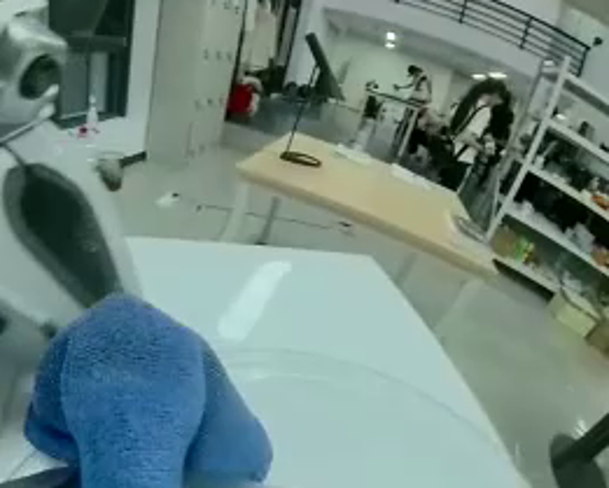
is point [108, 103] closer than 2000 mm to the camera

No.

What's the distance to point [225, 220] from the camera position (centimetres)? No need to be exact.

Estimated at 249 cm.

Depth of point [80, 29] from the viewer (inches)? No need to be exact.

Estimated at 87 in.

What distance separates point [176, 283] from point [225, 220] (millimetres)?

It's about 2331 mm.

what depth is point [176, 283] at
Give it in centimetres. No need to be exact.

Its depth is about 21 cm.

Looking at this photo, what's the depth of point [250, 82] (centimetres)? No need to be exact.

About 412 cm from the camera.

